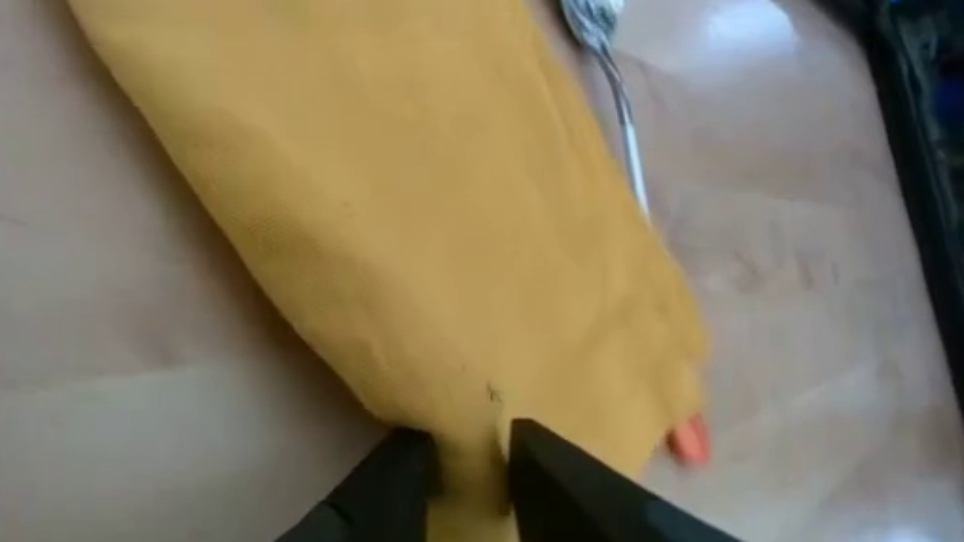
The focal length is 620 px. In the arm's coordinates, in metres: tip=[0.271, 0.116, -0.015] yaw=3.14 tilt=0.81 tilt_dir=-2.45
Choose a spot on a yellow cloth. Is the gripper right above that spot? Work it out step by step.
Yellow cloth: pixel (419, 234)
Going straight down, the gripper lands at: (461, 439)
Offset right in the image: about -0.004 m
Offset up in the image: about 0.038 m
Image right, in the arm's axes = (cos(yaw), sin(yaw)) = (cos(3.14), sin(3.14)) = (-1.000, 0.002)
Image up, in the arm's axes = (-sin(yaw), cos(yaw)) = (-0.002, -1.000)
Move = offset right * image right + offset up * image up = -0.004 * (-1.000, 0.002) + 0.038 * (-0.002, -1.000) = (0.004, -0.038) m
New position = tip + move = (0.271, 0.116) + (0.004, -0.038) = (0.275, 0.078) m
Length of the move = sqrt(0.004^2 + (-0.038)^2) = 0.038 m
Lined up (within 0.02 m)? 0.038 >= 0.02, so no
